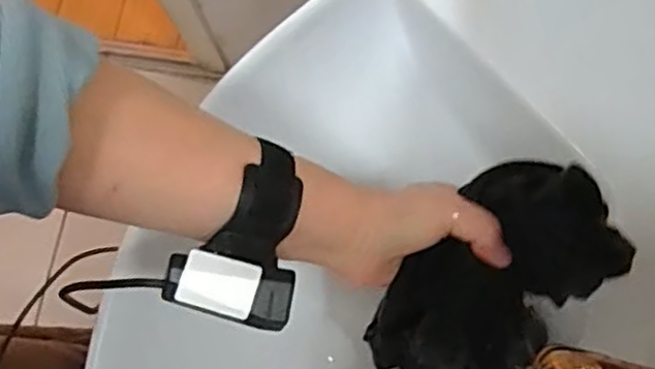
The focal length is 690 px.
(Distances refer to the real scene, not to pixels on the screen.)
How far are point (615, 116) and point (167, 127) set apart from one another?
1.356 ft

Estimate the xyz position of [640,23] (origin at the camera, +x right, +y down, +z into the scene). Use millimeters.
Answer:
(273, -140, 578)

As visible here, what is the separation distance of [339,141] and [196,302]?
255 millimetres

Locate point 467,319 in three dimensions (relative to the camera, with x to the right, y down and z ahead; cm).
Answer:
(9.1, 8.7, 44.4)

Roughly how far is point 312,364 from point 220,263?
0.251m

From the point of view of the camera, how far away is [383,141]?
0.606 metres

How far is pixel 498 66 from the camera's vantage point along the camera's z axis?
1.958 ft

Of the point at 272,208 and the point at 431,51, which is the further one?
the point at 431,51

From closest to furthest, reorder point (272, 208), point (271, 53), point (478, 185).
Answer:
1. point (272, 208)
2. point (478, 185)
3. point (271, 53)

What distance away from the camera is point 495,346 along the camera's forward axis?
45.8cm

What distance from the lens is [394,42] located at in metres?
0.590

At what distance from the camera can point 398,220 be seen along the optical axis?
0.413 metres

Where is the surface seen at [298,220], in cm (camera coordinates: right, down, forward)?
(-1.6, 2.1, 40.0)

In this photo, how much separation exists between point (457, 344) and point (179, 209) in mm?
204

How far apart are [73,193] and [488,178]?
239mm

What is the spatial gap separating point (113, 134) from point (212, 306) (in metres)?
0.106

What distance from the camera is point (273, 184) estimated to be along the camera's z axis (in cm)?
39.1

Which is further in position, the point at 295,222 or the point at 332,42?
the point at 332,42

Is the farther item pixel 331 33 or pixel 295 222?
pixel 331 33

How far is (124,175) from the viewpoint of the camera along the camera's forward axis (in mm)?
350

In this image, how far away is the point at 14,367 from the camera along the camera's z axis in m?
0.662

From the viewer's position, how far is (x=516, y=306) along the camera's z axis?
1.419 ft

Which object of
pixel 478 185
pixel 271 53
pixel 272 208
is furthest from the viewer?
pixel 271 53
